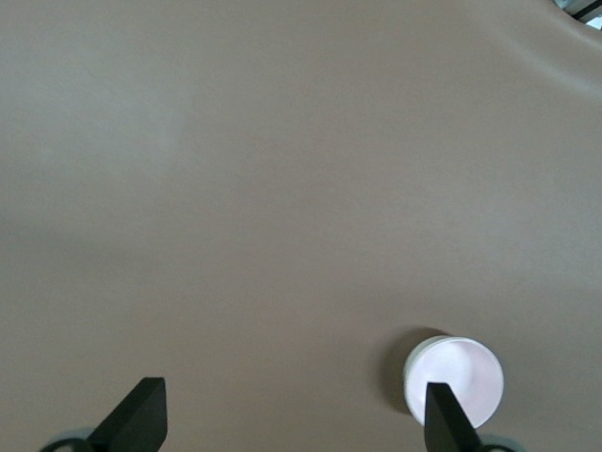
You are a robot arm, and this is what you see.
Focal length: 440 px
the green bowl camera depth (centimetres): green bowl not visible
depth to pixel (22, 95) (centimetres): 52
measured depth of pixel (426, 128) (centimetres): 54
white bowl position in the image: (410, 371)
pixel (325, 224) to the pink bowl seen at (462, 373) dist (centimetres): 25
